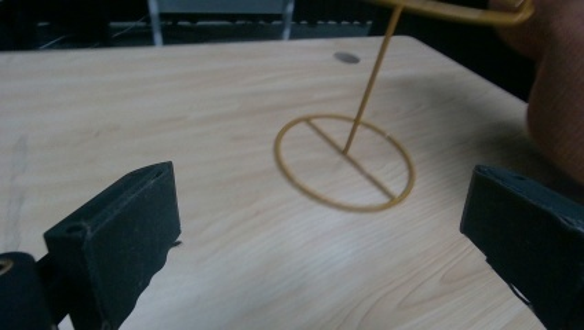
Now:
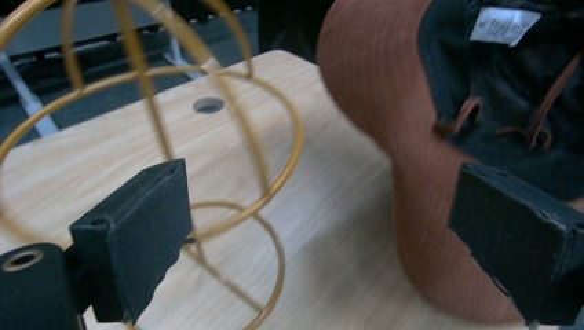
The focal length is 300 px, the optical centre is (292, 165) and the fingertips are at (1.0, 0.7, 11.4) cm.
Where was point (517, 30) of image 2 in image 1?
out of view
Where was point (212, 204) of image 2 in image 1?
[350, 119]
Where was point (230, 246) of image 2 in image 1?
[366, 151]
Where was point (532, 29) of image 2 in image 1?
out of view
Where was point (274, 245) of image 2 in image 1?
[405, 162]
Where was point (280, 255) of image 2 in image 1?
[410, 169]
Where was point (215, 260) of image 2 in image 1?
[354, 156]
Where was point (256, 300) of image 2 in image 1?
[391, 191]
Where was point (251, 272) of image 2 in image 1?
[385, 173]
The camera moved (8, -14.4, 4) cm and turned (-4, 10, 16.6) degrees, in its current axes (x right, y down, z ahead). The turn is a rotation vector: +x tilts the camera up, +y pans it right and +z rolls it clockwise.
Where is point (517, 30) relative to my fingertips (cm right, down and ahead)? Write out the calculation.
Match in image 1: out of view, so can't triangulate
Depth ≈ 24.0 cm
Right of the camera ≈ 18.2 cm
Down from the camera ≈ -10.9 cm
From the fingertips = (right, down, depth) - fingertips = (18.2, -10.9, 24.0) - (1.0, 0.7, 11.4) = (17.2, -11.6, 12.6) cm
Would closing now pinch that exact spot? no
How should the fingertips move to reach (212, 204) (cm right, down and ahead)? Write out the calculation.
Match in image 1: (350, 119)
Lens distortion: small
Corrected for the turn = (350, 119) rotated by (4, -10, -16.6) degrees = (280, 91)
Disparity in y = 91 - 204 = -113 px
Pixels from centre = 91 - 165 = -74 px
Depth = (focal length * move down - pixels from centre * move ahead) / disparity = (300 * (-14.4) - (-74) * 4) / (-113) = (-4320 - (-296)) / (-113) = -4024 / (-113) = 35.6 cm
Right of the camera = (x - centre x) * depth / focal length = (212 - 292) * 35.6 / 300 = -9.5 cm
Down from the camera = (y - centre y) * depth / focal length = (204 - 165) * 35.6 / 300 = 4.6 cm
From the fingertips = (right, down, depth) - fingertips = (-9.5, 4.6, 35.6) - (1.0, 0.7, 11.4) = (-10.5, 3.9, 24.2) cm
Would closing now pinch that exact spot? no
